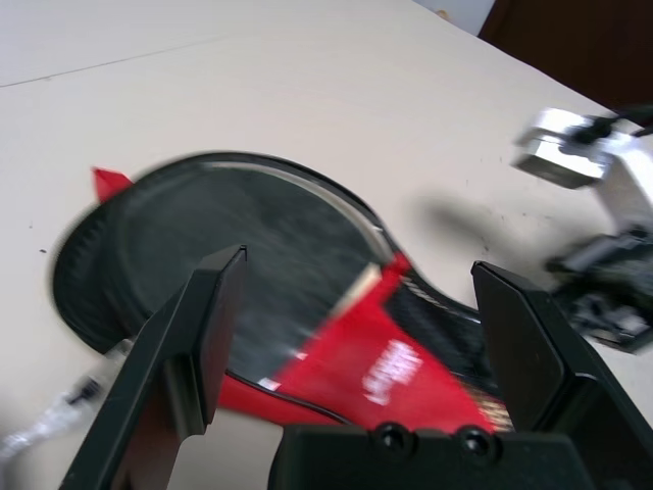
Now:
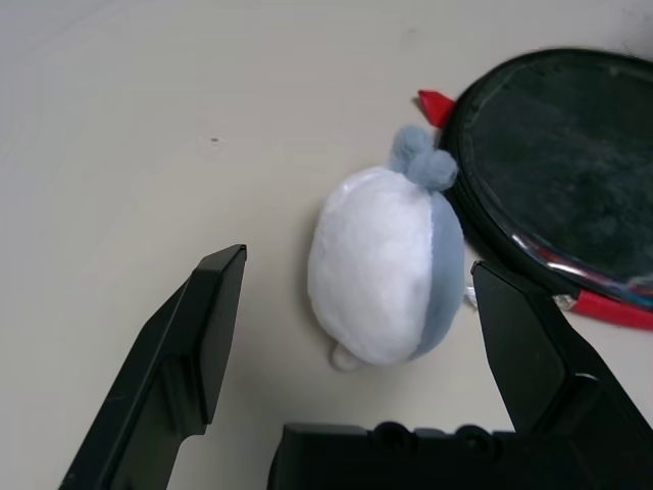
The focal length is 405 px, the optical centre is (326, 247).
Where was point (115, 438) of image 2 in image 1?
on the gripper
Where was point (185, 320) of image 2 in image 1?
on the gripper
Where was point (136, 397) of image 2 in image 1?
on the gripper
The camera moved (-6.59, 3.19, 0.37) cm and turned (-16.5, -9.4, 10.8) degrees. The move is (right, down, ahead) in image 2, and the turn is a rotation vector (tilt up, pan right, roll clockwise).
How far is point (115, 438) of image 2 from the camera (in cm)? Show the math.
Match in image 1: it moves with the camera, so can't triangulate
Estimated depth ≈ 6.2 cm
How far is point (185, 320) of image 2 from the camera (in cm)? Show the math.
Match in image 1: it moves with the camera, so can't triangulate
Estimated depth ≈ 8.6 cm
